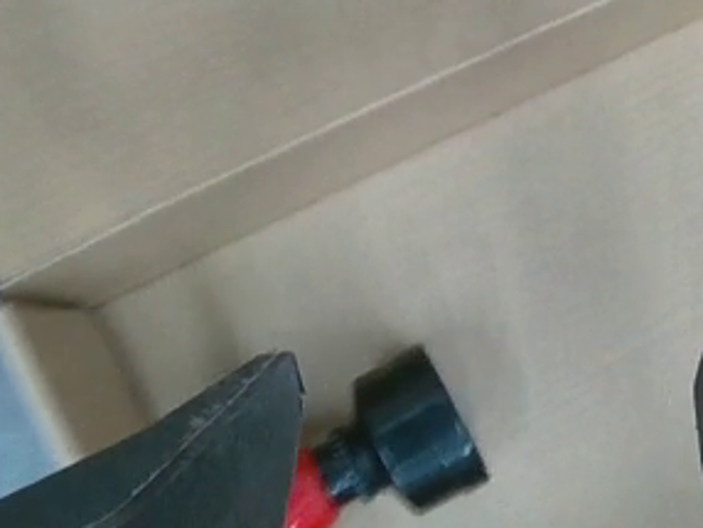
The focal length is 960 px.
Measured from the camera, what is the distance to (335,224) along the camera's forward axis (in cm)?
28.1

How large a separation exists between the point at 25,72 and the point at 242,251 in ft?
0.355

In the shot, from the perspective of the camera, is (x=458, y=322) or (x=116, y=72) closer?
(x=116, y=72)

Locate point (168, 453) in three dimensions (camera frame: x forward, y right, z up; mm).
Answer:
(107, -19, -20)

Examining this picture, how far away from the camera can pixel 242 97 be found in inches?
8.08

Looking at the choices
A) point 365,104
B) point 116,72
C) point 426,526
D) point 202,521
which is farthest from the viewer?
point 426,526

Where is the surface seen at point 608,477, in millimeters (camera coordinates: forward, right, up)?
(274, 75, -63)

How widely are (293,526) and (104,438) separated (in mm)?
51

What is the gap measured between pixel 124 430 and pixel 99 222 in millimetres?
61

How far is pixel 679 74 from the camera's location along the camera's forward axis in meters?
0.282

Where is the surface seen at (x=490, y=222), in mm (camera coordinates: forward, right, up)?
(280, 41, 12)

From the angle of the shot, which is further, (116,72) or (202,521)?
(116,72)

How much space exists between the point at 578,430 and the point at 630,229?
0.202 feet

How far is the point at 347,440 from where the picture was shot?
25.1 centimetres

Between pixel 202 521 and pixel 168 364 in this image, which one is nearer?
pixel 202 521

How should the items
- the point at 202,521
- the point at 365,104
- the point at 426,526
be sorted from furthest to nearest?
the point at 426,526 → the point at 365,104 → the point at 202,521

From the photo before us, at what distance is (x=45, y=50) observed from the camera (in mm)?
179

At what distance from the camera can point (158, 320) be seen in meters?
0.280

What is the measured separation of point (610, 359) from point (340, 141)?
106 millimetres

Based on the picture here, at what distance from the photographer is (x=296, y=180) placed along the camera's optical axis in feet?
0.824

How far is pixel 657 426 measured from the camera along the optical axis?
0.903ft

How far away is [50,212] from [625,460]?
171 mm

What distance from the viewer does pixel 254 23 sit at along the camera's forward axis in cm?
19.1
